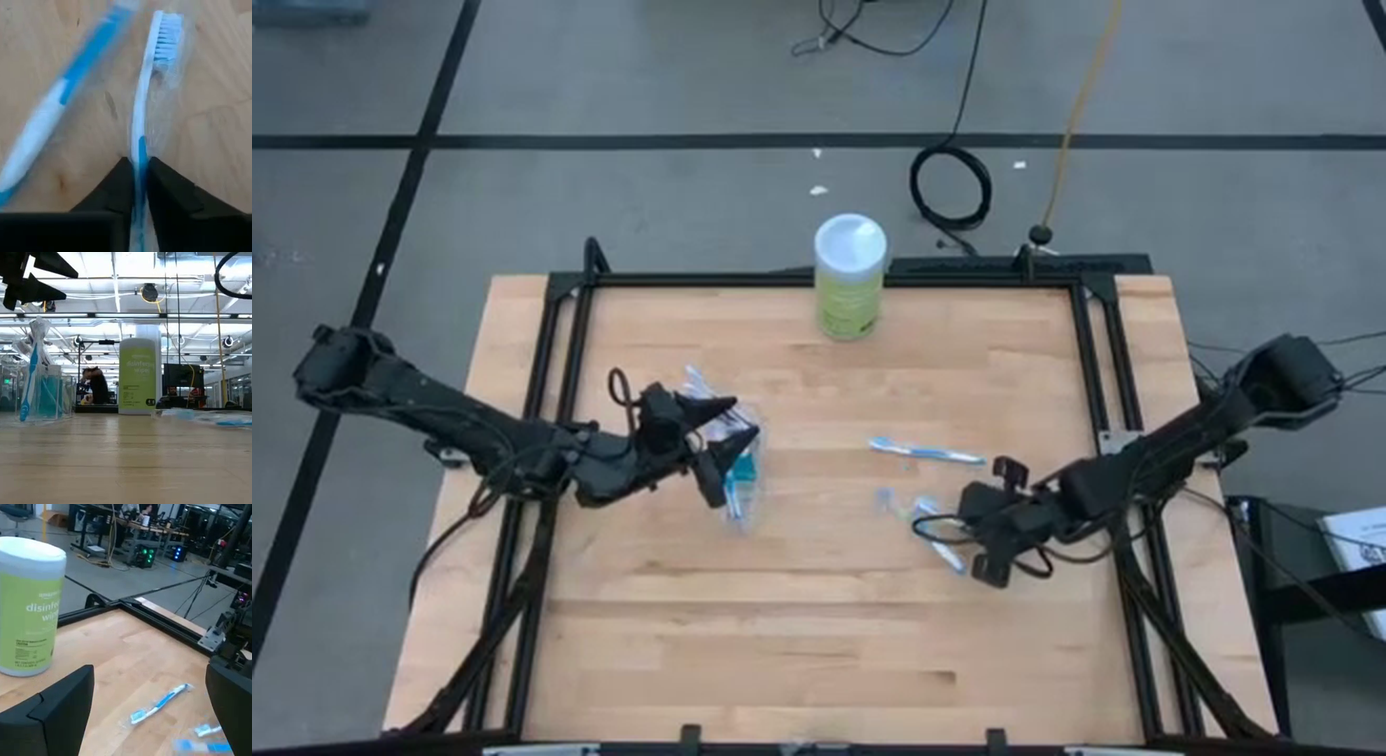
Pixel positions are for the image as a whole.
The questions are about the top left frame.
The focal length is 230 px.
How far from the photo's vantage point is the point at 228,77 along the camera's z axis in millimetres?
86

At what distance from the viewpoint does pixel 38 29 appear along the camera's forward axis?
0.252ft

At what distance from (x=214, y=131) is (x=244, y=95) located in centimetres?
1.8

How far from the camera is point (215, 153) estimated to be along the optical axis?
86mm

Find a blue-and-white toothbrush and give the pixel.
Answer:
(139, 115)

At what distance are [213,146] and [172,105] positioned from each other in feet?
0.073

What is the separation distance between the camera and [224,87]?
0.282 ft

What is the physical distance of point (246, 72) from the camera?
8.7 centimetres

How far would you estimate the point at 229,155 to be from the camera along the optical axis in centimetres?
8.7

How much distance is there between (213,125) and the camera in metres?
0.087

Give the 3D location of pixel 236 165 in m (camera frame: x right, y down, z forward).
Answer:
(0.041, 0.015, 0.085)

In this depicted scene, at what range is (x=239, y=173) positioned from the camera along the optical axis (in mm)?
85

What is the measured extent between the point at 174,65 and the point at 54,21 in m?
0.046

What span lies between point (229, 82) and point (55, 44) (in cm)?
6.6

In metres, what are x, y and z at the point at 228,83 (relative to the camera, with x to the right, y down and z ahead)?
(0.039, -0.016, 0.086)
